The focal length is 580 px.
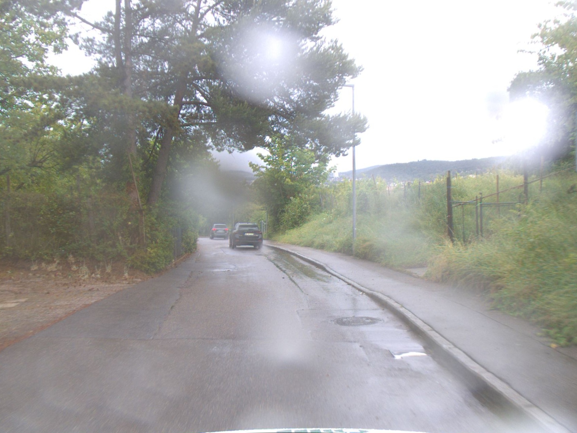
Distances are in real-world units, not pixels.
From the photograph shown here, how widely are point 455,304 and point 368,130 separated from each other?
33.1 ft

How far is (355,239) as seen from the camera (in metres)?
20.9

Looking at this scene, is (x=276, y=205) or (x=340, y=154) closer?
(x=340, y=154)

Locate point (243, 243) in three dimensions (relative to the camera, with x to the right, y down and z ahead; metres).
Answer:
(-2.51, 1.44, 32.51)

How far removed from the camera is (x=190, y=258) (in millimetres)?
24193

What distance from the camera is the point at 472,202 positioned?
1893cm

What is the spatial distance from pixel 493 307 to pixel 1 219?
470 inches

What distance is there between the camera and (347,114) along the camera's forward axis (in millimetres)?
17569

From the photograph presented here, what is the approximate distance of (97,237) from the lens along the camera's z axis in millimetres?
15156

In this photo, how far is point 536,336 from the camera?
6550mm

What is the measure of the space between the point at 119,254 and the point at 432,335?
10.1 m

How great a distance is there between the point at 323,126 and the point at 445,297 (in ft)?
27.7

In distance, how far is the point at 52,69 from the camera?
19.4 metres

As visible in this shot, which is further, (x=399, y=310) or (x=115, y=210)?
(x=115, y=210)

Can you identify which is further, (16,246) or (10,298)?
(16,246)

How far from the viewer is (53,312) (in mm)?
9360

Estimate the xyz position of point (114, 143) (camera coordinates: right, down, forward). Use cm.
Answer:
(-429, -173, 1440)

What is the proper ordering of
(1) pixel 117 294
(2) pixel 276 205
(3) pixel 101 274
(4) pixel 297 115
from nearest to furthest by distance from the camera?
1. (1) pixel 117 294
2. (3) pixel 101 274
3. (4) pixel 297 115
4. (2) pixel 276 205

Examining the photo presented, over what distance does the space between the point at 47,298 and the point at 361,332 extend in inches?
256

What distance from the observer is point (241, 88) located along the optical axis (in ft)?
56.3

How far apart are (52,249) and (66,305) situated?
544 cm

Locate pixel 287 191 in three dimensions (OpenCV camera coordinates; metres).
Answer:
(-0.04, -1.89, 45.87)

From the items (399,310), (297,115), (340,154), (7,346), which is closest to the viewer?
(7,346)
